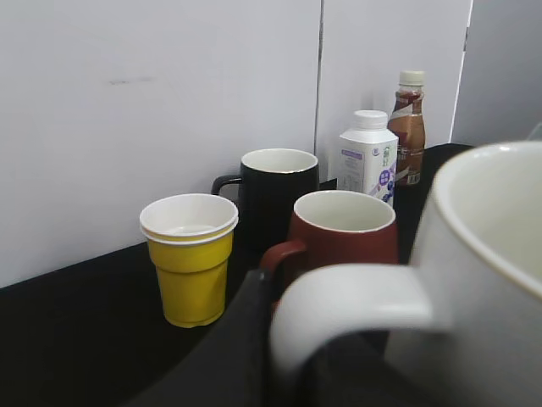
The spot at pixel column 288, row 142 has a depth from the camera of 55.4 centimetres.
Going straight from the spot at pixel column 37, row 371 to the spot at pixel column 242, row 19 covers 37.6 centimetres.
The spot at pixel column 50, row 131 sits 35.8 centimetres from the camera.
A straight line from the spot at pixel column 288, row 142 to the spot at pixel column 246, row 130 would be 7.6 centimetres long.
